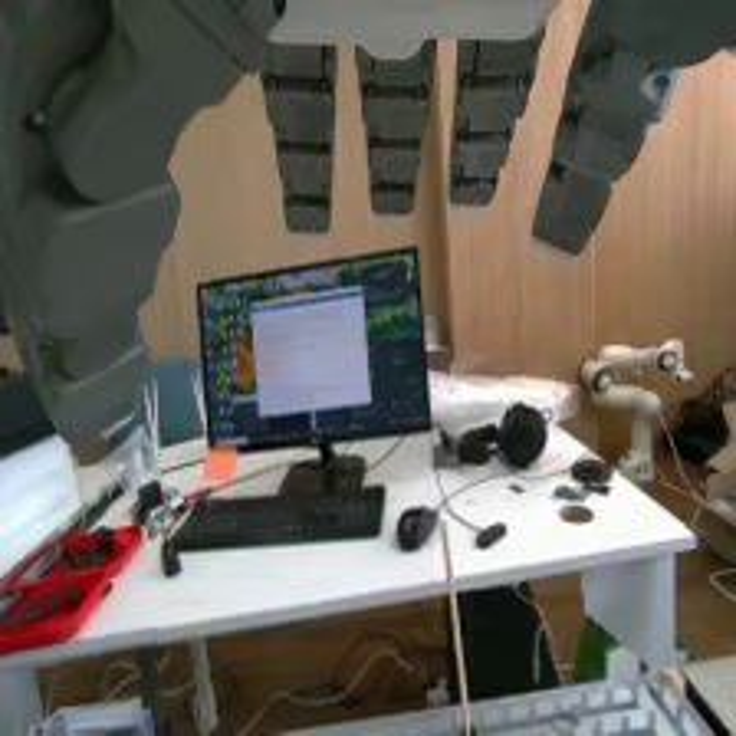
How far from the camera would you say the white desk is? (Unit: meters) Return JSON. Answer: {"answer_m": 0.790}
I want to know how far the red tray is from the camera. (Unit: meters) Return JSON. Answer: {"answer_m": 0.769}
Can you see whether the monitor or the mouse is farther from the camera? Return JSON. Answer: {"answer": "monitor"}
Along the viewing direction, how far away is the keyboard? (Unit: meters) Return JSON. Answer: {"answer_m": 0.937}
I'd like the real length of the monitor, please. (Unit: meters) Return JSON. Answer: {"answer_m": 0.535}
